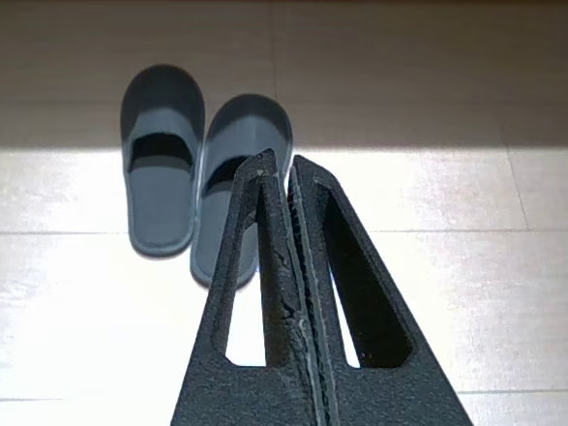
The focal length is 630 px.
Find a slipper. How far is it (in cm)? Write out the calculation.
Pixel: (162, 104)
Edges: (123, 160), (197, 160)
Size in the image = 197 - 123 = 74 px
Real size ≈ 9.5 cm
Depth = focal length × real size / size in the image = 630 × 9.5 / 74 = 80.9 cm
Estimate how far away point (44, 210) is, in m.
0.767
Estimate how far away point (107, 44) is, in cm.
89.4
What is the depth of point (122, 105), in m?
0.844
